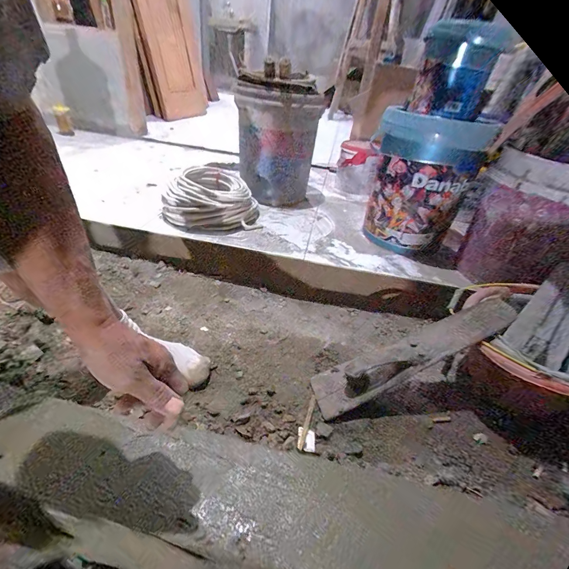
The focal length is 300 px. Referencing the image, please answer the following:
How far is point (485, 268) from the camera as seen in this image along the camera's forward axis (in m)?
0.893

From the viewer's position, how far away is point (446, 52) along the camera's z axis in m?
0.879

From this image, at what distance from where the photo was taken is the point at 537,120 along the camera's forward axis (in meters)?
0.576

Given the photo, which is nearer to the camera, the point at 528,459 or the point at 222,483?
the point at 222,483

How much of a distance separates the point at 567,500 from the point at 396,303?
512mm

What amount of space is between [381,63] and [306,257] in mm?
1297

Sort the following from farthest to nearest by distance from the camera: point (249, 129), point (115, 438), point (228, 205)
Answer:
point (249, 129)
point (228, 205)
point (115, 438)

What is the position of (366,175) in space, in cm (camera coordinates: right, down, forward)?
(36.0, -48.1, 133.9)

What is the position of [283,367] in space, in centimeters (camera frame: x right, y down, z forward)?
(-0.2, 20.1, 73.8)

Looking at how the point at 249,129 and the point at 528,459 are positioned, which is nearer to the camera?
the point at 528,459

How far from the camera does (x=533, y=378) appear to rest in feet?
1.862

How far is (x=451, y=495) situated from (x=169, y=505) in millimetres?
476

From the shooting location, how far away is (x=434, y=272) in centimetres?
88.6

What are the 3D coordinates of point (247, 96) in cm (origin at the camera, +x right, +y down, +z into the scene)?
(-12.9, -65.7, 106.4)

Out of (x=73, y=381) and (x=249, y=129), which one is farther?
(x=249, y=129)

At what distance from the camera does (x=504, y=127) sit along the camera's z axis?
2.351ft

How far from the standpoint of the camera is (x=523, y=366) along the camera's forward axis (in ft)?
1.905

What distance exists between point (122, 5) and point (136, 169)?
0.867 metres

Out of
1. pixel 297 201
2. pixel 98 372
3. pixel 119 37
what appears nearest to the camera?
pixel 98 372

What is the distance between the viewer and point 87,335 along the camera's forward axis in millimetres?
293

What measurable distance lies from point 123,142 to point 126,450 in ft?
5.646

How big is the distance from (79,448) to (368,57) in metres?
2.232

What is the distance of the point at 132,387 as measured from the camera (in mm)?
297
